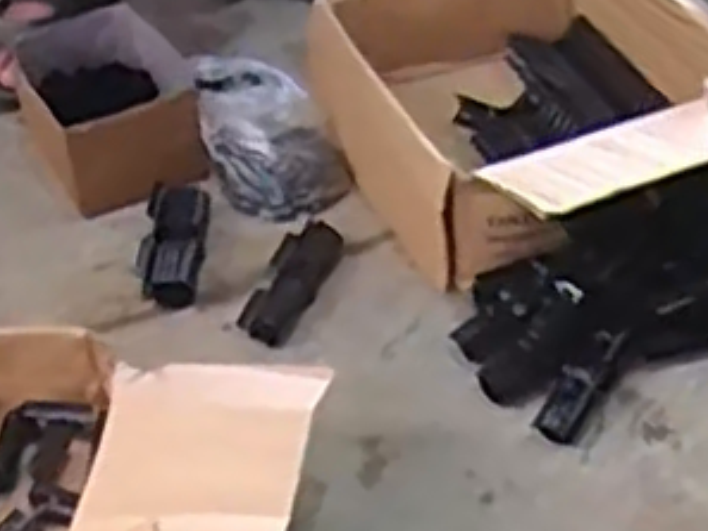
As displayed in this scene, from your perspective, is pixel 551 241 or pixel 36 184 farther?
pixel 36 184

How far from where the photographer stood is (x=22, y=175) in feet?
4.29

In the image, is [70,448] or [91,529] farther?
[70,448]

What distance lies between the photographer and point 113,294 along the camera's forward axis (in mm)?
1217

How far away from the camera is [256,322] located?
3.688 feet

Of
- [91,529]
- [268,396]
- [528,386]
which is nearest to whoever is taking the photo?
[91,529]

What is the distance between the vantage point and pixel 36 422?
3.242ft

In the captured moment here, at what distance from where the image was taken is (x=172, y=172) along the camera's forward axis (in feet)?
4.17

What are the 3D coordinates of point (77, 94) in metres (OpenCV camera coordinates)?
(-0.289, -0.179, 1.430)

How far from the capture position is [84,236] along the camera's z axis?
125.2 cm

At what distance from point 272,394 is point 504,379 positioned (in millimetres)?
234

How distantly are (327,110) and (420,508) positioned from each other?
44.2 centimetres

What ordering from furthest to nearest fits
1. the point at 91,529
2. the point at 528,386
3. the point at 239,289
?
the point at 239,289 > the point at 528,386 > the point at 91,529

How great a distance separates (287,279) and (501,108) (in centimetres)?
29.2

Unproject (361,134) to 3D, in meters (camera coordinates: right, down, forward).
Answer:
(0.006, -0.121, 1.272)

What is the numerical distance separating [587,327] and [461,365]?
10.3 cm

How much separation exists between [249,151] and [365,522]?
0.41 meters

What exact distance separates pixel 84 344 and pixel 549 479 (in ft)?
1.17

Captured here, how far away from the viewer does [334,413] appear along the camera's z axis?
107.7 centimetres

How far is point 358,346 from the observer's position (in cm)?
112.9

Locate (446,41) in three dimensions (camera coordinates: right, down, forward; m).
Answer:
(0.092, -0.223, 1.384)

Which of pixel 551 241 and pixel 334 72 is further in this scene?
pixel 334 72

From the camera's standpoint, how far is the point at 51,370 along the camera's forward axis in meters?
0.99
